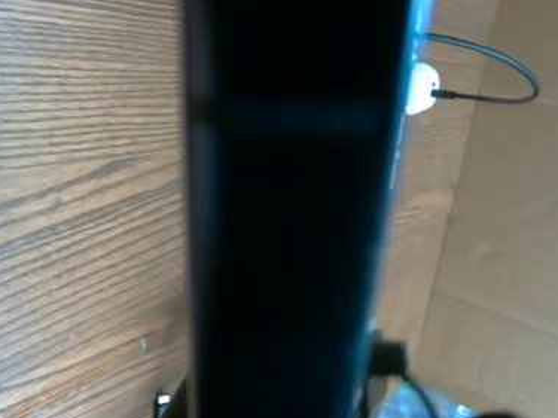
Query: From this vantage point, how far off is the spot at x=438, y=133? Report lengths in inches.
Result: Maybe 29.7 in.
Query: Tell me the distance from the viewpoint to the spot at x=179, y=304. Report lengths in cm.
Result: Looks like 36.2 cm.
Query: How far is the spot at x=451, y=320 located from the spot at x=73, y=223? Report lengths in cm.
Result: ~88.1 cm
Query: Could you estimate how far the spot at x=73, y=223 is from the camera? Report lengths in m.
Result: 0.266 m or so.
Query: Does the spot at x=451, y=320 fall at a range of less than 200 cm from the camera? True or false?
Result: True.
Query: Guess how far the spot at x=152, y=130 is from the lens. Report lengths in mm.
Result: The camera is 295 mm from the spot at x=152, y=130.
